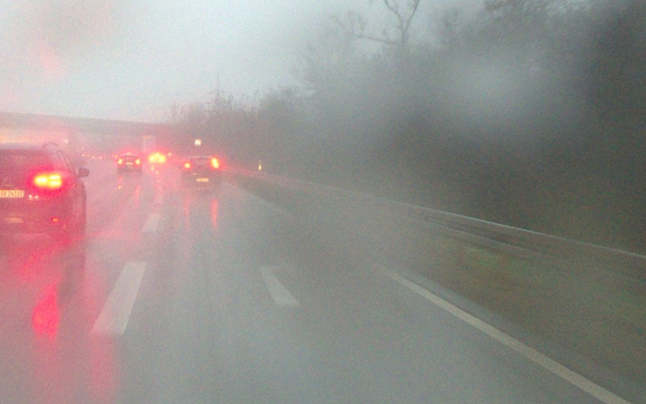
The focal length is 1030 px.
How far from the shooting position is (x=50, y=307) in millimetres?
14941

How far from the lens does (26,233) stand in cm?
1496

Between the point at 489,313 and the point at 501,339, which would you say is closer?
the point at 501,339

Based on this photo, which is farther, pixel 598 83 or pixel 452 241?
pixel 452 241

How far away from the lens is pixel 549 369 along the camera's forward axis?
25.7 feet

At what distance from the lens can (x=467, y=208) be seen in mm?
39257

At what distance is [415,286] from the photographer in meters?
12.8

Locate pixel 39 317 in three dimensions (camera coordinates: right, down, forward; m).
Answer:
(-4.15, 1.61, 14.90)

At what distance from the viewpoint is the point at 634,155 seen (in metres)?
7.26

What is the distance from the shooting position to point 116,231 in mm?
15437

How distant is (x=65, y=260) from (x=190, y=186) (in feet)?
86.7

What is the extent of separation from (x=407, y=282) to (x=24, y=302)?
5.72 metres

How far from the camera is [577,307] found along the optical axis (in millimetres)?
10400

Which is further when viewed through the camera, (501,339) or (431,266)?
(431,266)

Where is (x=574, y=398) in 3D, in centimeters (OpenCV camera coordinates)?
(165, 123, 704)

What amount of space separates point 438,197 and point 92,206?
28366 millimetres

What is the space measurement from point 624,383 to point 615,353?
1.17 m

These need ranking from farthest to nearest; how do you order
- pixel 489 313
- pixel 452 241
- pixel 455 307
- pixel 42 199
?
pixel 452 241 → pixel 42 199 → pixel 455 307 → pixel 489 313

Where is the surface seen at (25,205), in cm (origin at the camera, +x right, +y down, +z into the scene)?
(-437, 6, 1487)

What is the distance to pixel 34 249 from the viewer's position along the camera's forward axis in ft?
48.8

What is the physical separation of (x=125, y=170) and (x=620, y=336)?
63.6 m

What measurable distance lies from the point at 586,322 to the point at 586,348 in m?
0.97

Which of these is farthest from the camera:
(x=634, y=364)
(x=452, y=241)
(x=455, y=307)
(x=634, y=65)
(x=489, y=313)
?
(x=452, y=241)
